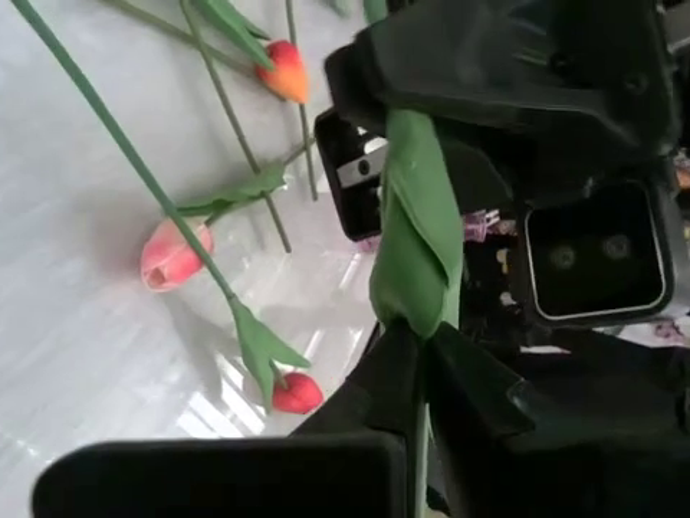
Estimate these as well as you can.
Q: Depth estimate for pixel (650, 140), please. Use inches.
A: 4.3 in, roughly.
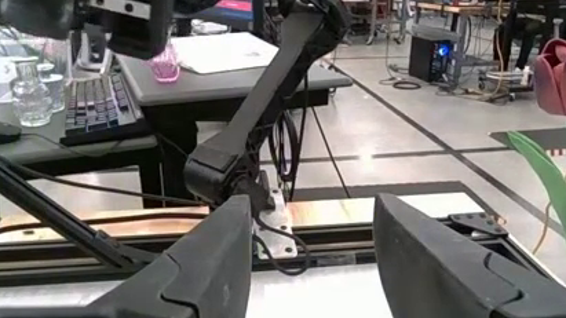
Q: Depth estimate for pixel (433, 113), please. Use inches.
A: 162.2 in, roughly.
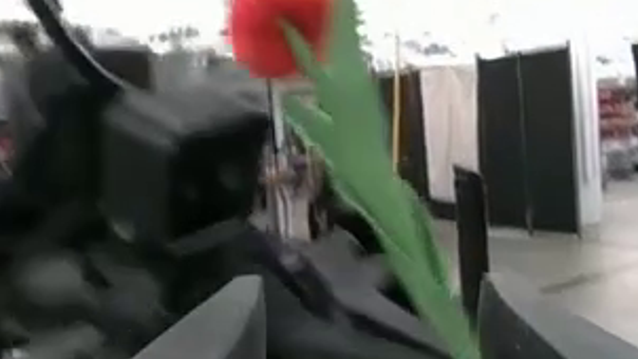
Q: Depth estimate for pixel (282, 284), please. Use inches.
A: 8.9 in, roughly.
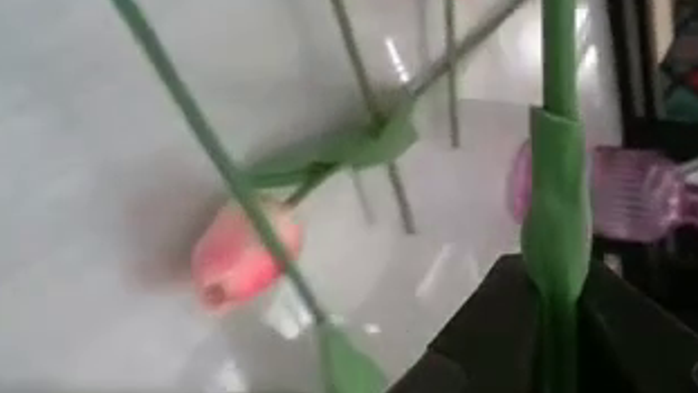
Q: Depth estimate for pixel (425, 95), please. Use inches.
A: 15.0 in, roughly.
